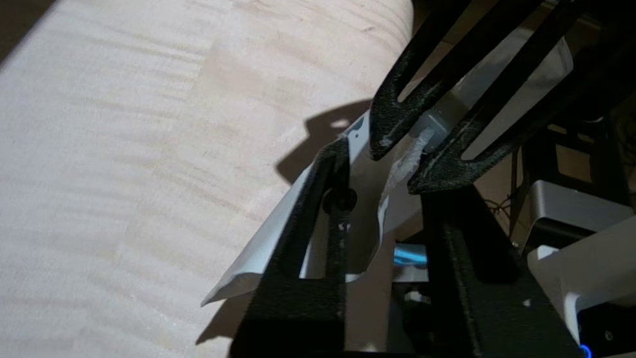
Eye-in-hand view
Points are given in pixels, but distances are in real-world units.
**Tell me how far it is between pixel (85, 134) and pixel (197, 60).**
~7.0 centimeters

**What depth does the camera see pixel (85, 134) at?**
~20.1 centimeters

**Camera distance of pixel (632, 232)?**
~33.1 centimeters

